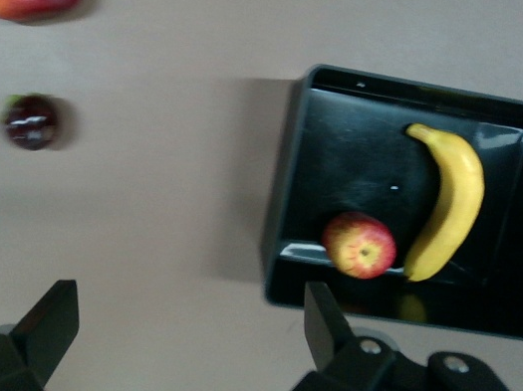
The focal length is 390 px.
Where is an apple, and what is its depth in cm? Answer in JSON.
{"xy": [359, 244], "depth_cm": 41.5}
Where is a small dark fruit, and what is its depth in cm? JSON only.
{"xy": [31, 117], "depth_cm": 40.4}
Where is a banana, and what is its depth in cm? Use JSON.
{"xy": [447, 227], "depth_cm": 44.3}
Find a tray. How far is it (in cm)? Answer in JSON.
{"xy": [348, 156], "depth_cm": 46.7}
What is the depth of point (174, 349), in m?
0.503
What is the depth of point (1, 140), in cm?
45.6
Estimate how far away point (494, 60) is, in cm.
45.5
